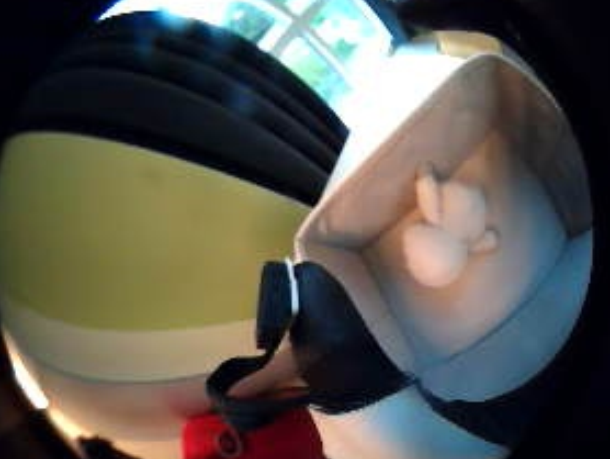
<question>Find the real distance, not the image one, between the surface at (x=185, y=214) and the surface at (x=306, y=152). [centimetres]</question>
<answer>42.0 cm</answer>
<question>distance from camera to the surface at (x=229, y=214) in centimetres?</question>
<answer>30.0 cm</answer>
<question>What's the range from the camera to the surface at (x=253, y=275) in centimetres?</question>
<answer>38.6 cm</answer>
<question>If you measured from the camera, would the surface at (x=255, y=229) or the surface at (x=185, y=214) be closer?</question>
<answer>the surface at (x=185, y=214)</answer>
<question>I'd like the distance from the camera to the surface at (x=220, y=211). [centimetres]</question>
<answer>28.6 cm</answer>
<question>If I'm looking through this camera, how far away is the surface at (x=306, y=152) in centimetres?</question>
<answer>52.6 cm</answer>
